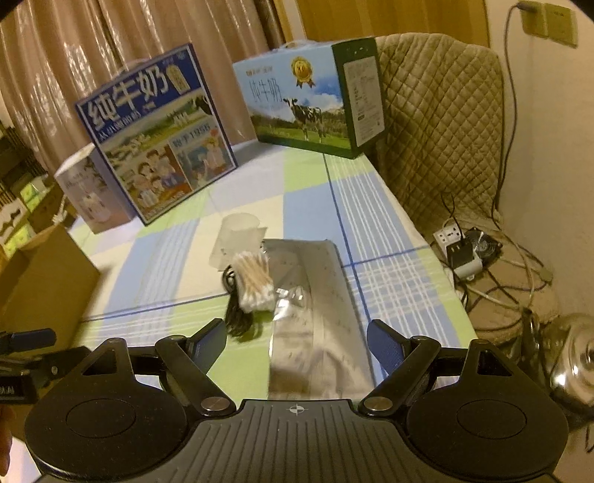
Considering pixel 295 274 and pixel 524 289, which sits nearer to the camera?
pixel 295 274

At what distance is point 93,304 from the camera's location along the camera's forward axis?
0.367 m

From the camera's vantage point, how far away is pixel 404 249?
0.294m

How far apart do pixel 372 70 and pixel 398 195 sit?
1.162 ft

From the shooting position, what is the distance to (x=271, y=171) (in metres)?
0.492

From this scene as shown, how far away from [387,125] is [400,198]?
241mm

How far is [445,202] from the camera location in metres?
0.691

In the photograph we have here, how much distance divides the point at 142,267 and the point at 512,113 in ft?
3.013

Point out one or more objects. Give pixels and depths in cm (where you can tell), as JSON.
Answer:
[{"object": "quilted chair", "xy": [442, 123], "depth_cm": 55.7}, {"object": "coiled black cable", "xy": [238, 316]}, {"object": "open cardboard box", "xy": [45, 282]}, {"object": "silver foil pouch", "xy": [316, 316]}, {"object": "clear plastic cup", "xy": [236, 238]}]

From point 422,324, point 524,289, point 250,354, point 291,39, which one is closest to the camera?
point 422,324

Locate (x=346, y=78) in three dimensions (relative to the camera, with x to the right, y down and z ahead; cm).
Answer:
(7.6, -27.2, 35.7)

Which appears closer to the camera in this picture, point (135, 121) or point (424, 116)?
point (135, 121)

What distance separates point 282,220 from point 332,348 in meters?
0.223

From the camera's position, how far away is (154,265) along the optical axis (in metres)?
0.390

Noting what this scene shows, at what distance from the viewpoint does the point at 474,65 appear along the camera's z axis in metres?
0.449

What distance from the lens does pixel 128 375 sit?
2.37 inches

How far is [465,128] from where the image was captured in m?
0.558

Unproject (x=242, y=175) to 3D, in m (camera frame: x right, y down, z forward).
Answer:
(-0.103, -0.155, 0.510)
